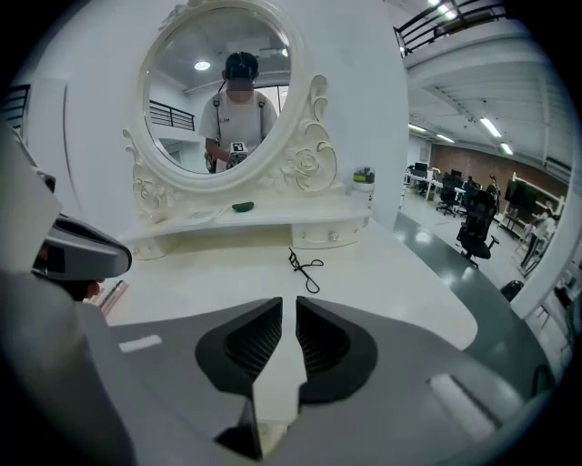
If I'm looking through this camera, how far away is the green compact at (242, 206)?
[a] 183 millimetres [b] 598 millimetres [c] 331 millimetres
c
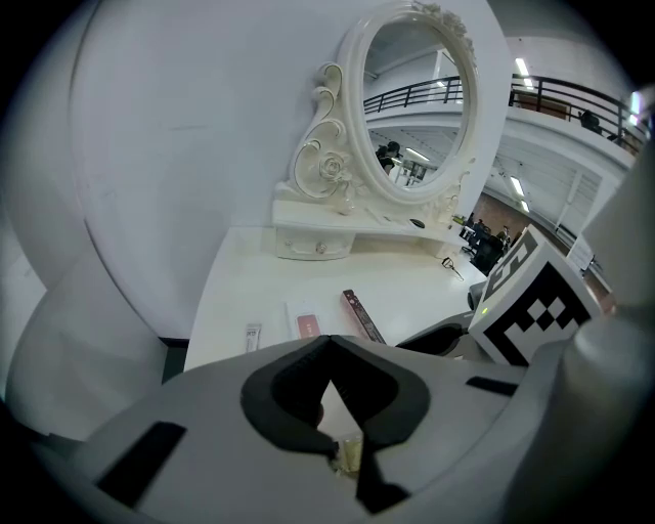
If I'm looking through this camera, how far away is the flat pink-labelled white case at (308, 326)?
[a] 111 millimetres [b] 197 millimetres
b
